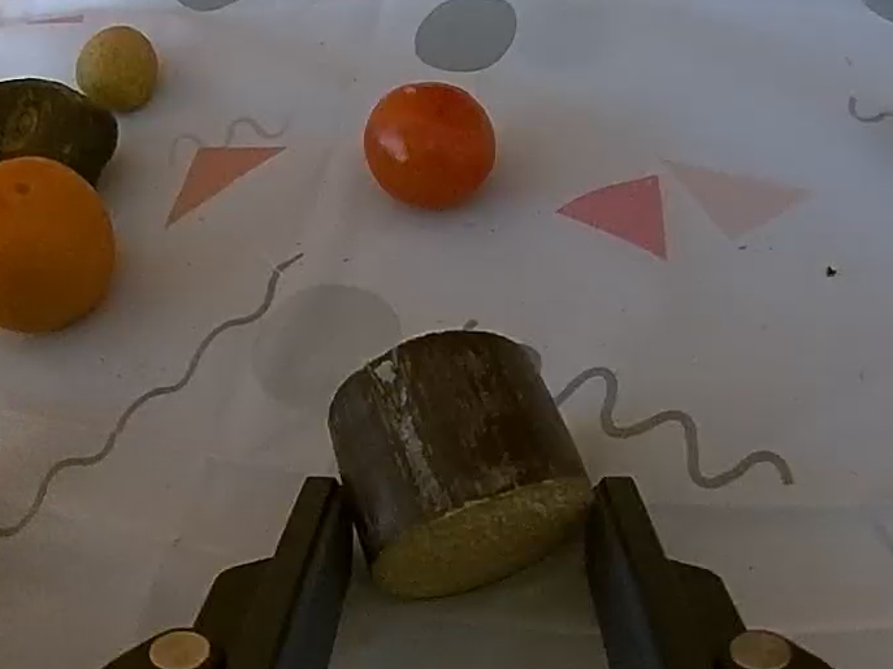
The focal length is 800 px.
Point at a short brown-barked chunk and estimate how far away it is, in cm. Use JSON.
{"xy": [450, 444], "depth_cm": 10.5}
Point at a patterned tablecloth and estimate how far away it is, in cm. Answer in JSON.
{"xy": [872, 186], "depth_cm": 17.1}
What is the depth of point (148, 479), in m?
0.138
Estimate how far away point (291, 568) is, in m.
0.095
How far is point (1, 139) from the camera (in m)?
0.182
